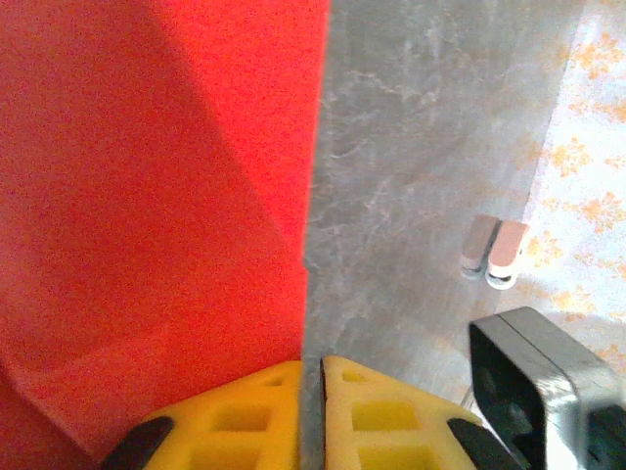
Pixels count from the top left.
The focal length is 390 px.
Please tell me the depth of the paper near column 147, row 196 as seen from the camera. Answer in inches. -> It's roughly 2.3 in from the lens.
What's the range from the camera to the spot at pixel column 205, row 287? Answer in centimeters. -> It's about 7.0 cm away.
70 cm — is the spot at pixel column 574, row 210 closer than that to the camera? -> Yes.
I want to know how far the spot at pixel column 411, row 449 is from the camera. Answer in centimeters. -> 5.8 cm or so.
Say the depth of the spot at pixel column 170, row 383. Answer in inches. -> Its depth is about 2.7 in.
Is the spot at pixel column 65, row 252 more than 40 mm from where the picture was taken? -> Yes.
